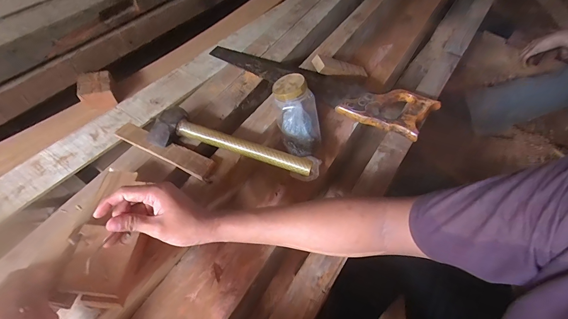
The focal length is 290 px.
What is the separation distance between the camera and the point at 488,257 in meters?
0.295

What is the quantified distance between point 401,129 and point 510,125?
70.4 cm

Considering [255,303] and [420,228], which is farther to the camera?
[255,303]

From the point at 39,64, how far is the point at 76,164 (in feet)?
1.090

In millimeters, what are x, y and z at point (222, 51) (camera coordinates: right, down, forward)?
(-149, -261, 712)

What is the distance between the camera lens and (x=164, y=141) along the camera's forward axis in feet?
1.731

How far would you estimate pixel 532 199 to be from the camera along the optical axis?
25.5cm

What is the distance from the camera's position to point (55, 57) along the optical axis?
0.801 m

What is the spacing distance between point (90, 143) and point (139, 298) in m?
0.431

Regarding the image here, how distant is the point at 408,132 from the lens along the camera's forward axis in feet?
1.866

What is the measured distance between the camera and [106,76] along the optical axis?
0.836m

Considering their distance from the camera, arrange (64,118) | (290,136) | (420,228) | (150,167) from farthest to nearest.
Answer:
(64,118)
(290,136)
(150,167)
(420,228)

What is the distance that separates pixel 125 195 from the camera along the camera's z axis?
1.232 ft

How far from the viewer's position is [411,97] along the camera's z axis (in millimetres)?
623

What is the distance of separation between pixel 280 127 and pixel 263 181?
114mm

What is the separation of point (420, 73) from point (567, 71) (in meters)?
0.410

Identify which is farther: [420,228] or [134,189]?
[134,189]

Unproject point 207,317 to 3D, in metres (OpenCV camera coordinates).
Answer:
(-0.112, 0.231, 0.430)

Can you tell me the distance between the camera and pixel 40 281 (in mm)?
343

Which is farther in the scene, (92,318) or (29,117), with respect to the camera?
(29,117)

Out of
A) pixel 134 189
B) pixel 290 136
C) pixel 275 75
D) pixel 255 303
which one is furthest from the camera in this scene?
pixel 275 75

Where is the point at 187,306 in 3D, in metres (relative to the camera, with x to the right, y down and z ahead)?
(-0.148, 0.225, 0.451)

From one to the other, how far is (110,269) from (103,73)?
26.21 inches
